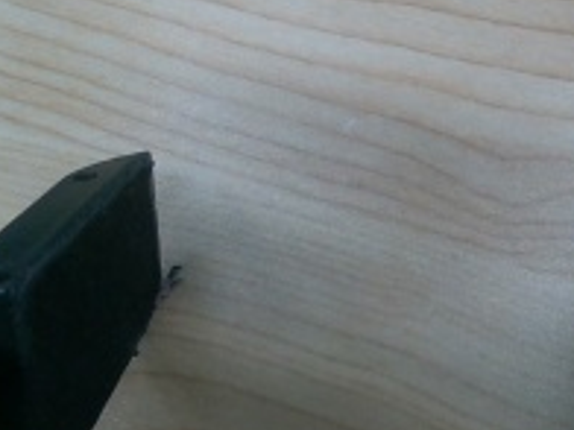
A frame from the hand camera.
Work out how far the spot at pixel (x=4, y=141) is from the spot at pixel (x=241, y=212).
(A) 0.09 m (B) 0.05 m
B
Can you tell how far the spot at pixel (x=241, y=212) is from the camera?
(A) 0.11 m (B) 0.08 m (C) 0.05 m
A
Is it the spot at pixel (x=361, y=425) or the spot at pixel (x=77, y=77) that's farther from the camera?
(A) the spot at pixel (x=361, y=425) (B) the spot at pixel (x=77, y=77)
B
